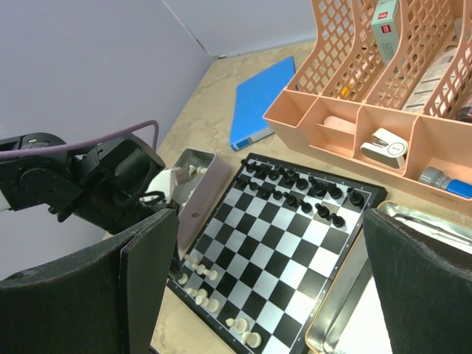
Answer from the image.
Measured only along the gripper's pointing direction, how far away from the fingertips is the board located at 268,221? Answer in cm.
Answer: The gripper's remaining advance to be level with the board located at 268,221 is 18.4 cm.
